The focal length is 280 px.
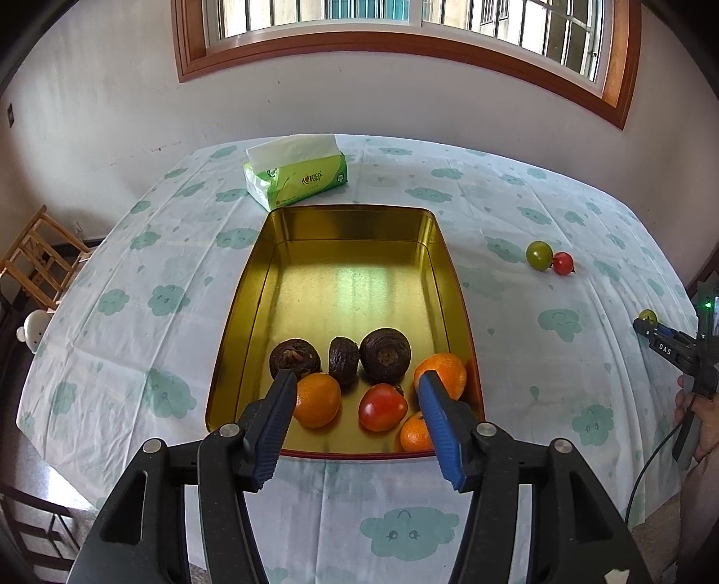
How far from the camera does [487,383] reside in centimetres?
21.1

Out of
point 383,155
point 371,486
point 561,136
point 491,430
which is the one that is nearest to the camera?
point 491,430

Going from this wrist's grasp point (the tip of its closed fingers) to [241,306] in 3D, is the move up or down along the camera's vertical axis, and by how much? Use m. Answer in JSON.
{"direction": "up", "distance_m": 0.034}

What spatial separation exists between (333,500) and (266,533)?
5.8 centimetres

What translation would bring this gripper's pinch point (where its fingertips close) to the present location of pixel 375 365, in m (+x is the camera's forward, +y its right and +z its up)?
(0.070, 0.014, -0.010)

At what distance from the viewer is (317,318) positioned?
0.820ft

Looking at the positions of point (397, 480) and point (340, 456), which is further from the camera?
point (397, 480)

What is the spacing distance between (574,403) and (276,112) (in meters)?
0.976

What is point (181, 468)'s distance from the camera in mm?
60

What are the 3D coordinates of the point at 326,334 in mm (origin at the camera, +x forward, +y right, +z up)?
(240, -28, -26)

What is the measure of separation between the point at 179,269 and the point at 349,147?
0.405 metres

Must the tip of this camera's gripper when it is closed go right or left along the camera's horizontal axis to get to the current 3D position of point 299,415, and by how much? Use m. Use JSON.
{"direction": "left", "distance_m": 0.039}

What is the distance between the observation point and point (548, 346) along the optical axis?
232 millimetres

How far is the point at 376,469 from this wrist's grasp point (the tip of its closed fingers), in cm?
9.3

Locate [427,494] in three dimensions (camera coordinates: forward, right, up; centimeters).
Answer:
(15.9, 4.9, -13.5)

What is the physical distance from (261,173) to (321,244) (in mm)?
143

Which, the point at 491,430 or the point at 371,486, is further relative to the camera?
the point at 371,486

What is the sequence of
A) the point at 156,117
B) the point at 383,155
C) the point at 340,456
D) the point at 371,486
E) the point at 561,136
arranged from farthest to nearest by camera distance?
the point at 156,117 → the point at 561,136 → the point at 383,155 → the point at 371,486 → the point at 340,456

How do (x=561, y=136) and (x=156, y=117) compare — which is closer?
(x=561, y=136)

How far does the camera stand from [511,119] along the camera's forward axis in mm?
611

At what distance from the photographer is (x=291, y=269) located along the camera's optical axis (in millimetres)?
285

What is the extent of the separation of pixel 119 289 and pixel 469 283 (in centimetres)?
44.1

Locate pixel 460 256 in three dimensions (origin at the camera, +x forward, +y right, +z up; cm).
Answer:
(30.5, 12.1, 5.7)

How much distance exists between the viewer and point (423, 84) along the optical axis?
589mm

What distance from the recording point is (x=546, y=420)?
0.186 metres

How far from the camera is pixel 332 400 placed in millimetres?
178

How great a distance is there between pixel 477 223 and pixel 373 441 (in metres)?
0.310
